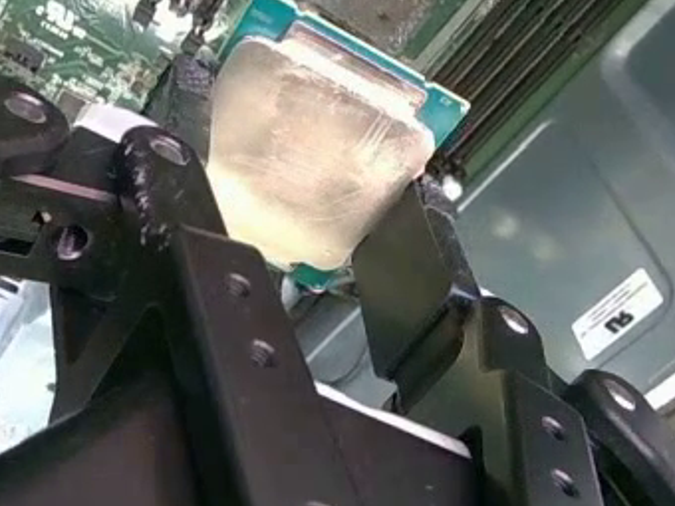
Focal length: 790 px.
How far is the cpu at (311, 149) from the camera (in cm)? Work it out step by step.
Physical size: about 4.1 cm
Edge pixels: (210, 91), (394, 196)
Size in the image = sqrt((394 - 210)^2 + (196 - 91)^2) = 212 px
Depth = focal length * physical size / size in the image = 790 * 4.1 / 212 = 15.3 cm
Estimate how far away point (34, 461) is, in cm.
6.4
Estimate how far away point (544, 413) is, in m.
0.095
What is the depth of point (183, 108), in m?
0.132
